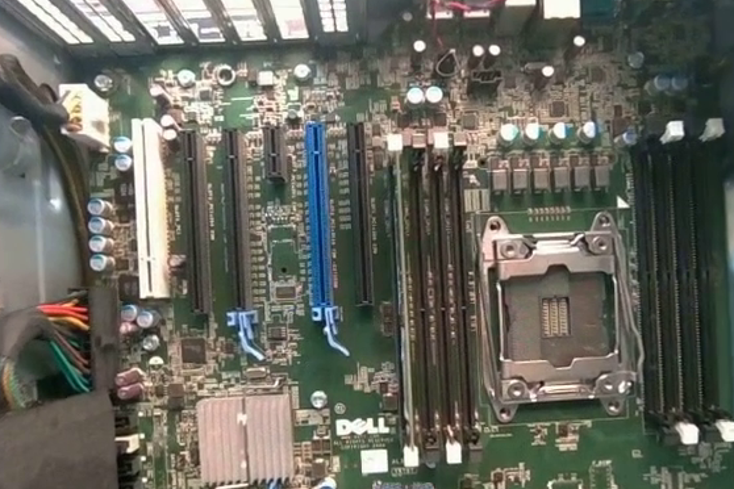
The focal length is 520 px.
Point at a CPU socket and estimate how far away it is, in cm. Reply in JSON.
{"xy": [554, 306], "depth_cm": 26.1}
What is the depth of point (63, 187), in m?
0.251
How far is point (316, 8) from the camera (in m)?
0.228
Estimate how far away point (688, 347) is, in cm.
26.0
